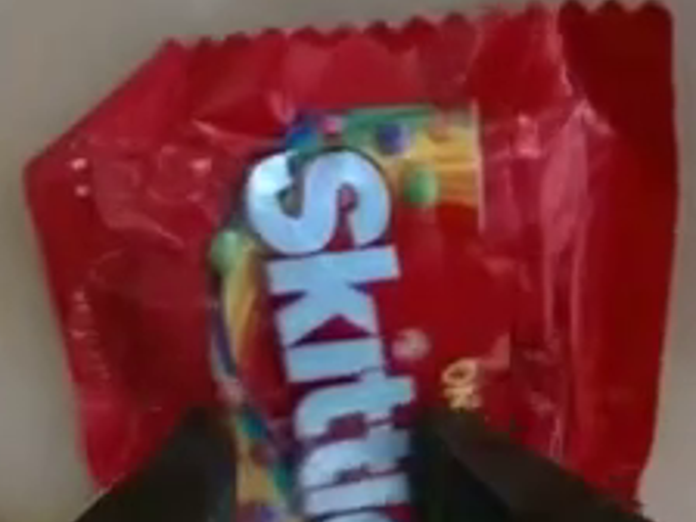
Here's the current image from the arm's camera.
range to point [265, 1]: 0.111 m
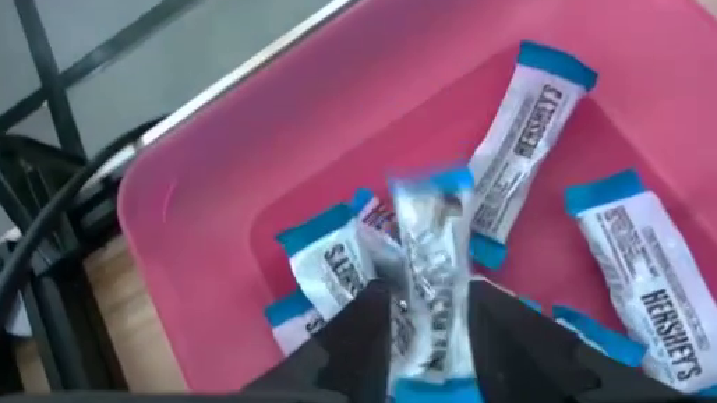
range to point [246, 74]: 0.232 m
